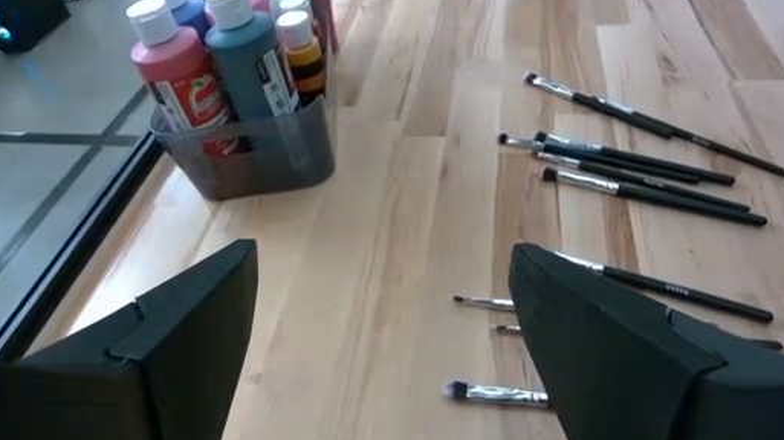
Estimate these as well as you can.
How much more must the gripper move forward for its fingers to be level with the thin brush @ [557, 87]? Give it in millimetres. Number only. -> 344
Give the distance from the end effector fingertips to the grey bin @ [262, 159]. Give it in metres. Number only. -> 0.293
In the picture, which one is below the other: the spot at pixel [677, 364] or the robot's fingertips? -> the spot at pixel [677, 364]
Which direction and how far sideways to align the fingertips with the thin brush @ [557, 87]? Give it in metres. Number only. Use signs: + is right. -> 0.180
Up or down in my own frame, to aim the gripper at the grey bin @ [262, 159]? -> down
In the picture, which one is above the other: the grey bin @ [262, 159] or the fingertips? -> the grey bin @ [262, 159]
